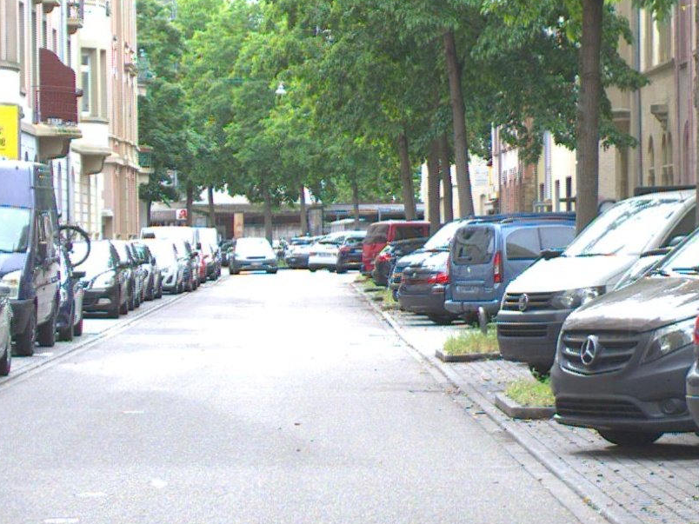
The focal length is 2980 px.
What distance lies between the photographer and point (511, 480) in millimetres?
18546

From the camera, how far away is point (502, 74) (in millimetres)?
68639

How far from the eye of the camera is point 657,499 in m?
17.1

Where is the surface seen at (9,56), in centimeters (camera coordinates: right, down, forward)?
(-696, -417, 6114)

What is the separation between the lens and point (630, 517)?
16.0 m

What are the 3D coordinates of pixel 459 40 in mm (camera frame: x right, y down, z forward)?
(2707, -5415, 73411)

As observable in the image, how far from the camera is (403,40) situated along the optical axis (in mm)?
69882

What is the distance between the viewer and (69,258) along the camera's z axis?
131ft

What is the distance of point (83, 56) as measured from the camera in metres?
77.4

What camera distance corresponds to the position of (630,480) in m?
18.4

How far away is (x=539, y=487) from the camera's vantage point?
1799 cm
